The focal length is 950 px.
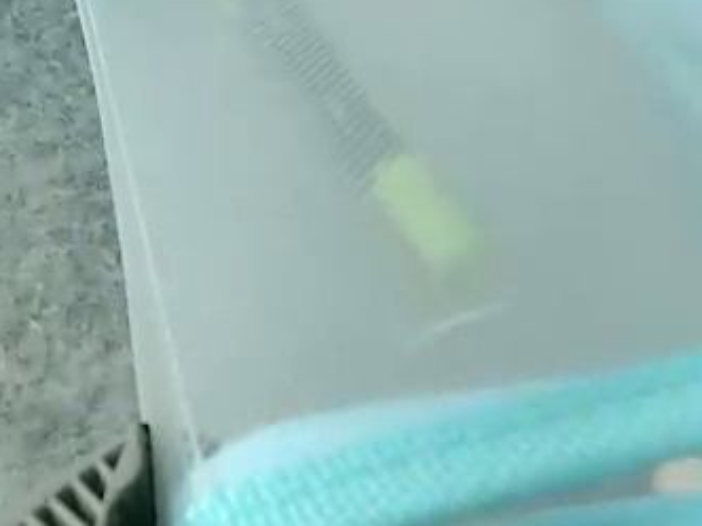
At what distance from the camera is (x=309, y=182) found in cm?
20.4

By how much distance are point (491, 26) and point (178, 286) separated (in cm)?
10.0

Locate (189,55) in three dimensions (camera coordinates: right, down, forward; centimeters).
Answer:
(-3.8, -4.8, 22.5)

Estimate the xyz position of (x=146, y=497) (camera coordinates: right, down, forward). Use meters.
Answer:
(-0.025, 0.029, 0.113)

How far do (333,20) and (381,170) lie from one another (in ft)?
0.155

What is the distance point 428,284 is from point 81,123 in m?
0.092

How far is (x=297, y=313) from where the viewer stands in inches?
7.37

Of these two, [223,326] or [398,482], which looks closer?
[398,482]

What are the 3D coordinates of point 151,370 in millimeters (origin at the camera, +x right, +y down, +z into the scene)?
(-40, 21, 187)

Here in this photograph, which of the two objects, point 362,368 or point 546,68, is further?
point 546,68

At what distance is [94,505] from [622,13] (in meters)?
0.180

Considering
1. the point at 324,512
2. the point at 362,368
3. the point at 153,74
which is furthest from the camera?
the point at 153,74

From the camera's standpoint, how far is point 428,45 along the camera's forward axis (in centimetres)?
22.8

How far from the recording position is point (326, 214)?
20.0cm

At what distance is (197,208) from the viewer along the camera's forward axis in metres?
0.198

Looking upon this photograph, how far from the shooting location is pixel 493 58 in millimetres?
226

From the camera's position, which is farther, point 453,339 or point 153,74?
point 153,74

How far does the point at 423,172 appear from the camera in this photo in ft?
0.680

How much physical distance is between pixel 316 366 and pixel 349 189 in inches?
1.66

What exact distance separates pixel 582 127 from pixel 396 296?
0.059 metres

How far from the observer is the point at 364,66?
22.5cm

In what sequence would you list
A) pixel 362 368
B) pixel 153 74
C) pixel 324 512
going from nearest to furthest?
1. pixel 324 512
2. pixel 362 368
3. pixel 153 74

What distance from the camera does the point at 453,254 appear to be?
19.6 cm
